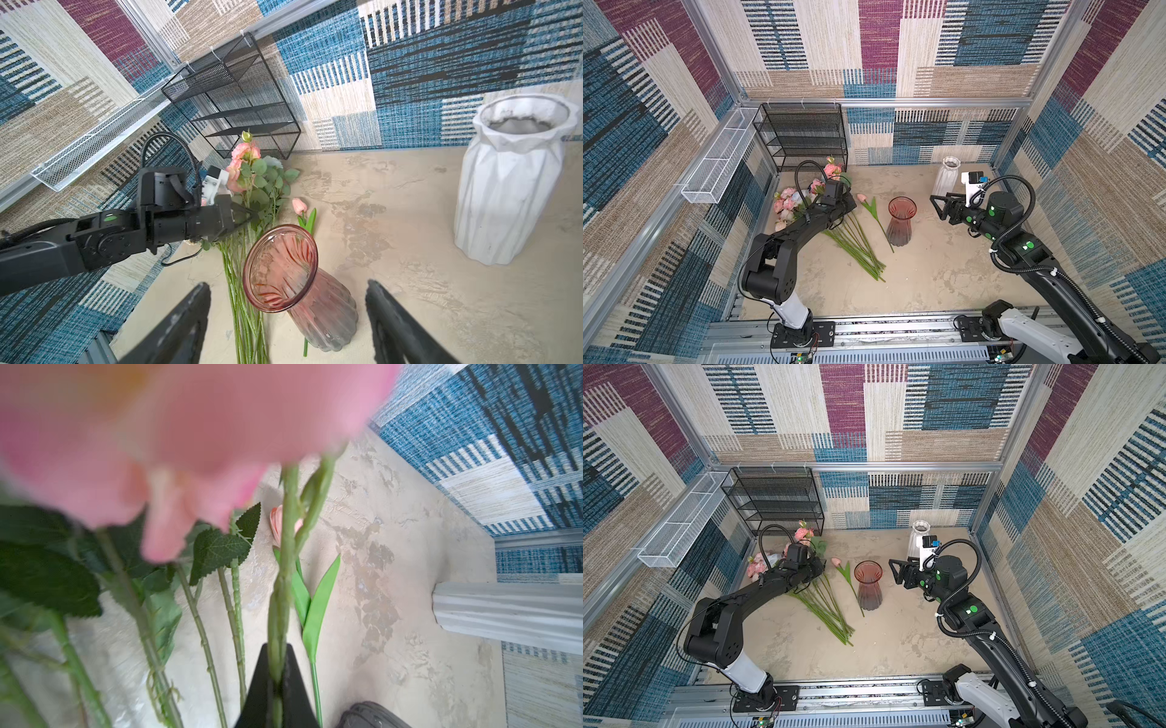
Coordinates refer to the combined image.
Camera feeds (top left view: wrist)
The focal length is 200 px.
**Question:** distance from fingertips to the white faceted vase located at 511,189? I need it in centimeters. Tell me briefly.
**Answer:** Around 27.4 centimetres to the white faceted vase located at 511,189.

